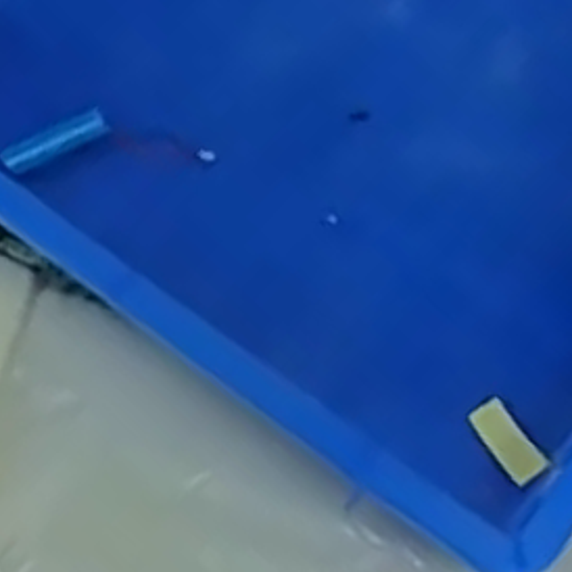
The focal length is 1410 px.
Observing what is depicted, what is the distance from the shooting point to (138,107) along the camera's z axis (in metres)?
0.632

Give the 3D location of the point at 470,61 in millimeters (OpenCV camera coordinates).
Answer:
(86, -104, 654)

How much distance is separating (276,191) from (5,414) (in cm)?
15.3

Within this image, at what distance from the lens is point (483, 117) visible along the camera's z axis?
2.111ft

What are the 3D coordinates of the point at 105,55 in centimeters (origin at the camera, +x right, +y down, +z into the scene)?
(-8.2, -10.5, 63.4)

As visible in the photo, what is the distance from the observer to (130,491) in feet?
1.867

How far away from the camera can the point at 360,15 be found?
2.163ft

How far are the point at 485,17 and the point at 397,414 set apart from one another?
0.662ft

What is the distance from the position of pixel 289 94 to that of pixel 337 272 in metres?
0.089

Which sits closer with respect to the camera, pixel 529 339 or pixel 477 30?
pixel 529 339

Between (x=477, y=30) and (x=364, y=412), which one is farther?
(x=477, y=30)

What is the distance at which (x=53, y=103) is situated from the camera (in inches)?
24.48

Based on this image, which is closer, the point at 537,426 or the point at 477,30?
the point at 537,426

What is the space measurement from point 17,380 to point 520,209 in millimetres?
230

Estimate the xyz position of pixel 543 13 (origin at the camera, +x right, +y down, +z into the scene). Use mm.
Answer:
(122, -129, 664)

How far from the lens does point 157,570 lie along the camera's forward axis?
560 mm

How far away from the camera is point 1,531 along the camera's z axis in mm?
559

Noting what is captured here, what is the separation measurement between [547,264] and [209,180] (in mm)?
151

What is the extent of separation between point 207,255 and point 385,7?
152 mm

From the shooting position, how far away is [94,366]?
0.585 metres

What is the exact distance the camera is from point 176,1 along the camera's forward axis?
0.650m
